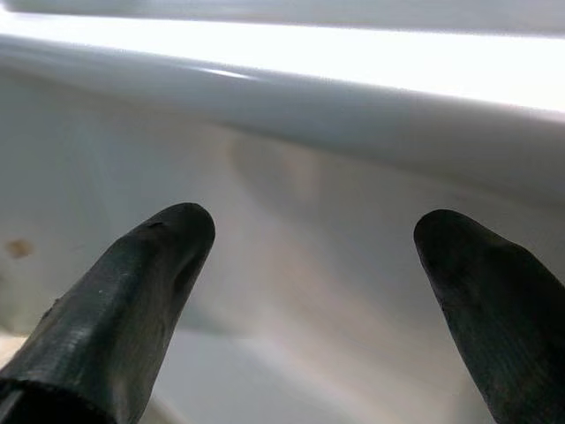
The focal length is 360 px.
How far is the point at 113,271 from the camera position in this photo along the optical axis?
0.203 ft

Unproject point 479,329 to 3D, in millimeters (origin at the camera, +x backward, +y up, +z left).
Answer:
(-71, -25, -40)

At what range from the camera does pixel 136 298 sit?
0.060 meters

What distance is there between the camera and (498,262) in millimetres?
71

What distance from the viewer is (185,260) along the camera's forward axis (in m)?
0.081

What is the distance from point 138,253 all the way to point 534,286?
0.239ft

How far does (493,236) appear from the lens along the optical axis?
0.261 ft

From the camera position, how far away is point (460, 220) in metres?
0.088

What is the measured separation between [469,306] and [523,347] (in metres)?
0.014

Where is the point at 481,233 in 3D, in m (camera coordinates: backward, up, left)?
(-0.081, -0.006, -0.046)

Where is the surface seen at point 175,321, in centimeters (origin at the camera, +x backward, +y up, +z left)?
(-8.0, -2.6, 2.4)

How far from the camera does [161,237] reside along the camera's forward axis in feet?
0.242

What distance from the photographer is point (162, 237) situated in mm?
74

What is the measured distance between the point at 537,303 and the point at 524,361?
1.0 cm

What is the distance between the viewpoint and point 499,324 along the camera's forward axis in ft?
0.216

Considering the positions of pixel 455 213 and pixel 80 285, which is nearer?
pixel 80 285

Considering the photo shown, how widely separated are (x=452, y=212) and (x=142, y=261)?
0.075m

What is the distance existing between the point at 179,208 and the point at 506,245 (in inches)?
3.02

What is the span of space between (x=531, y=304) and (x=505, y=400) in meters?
0.018
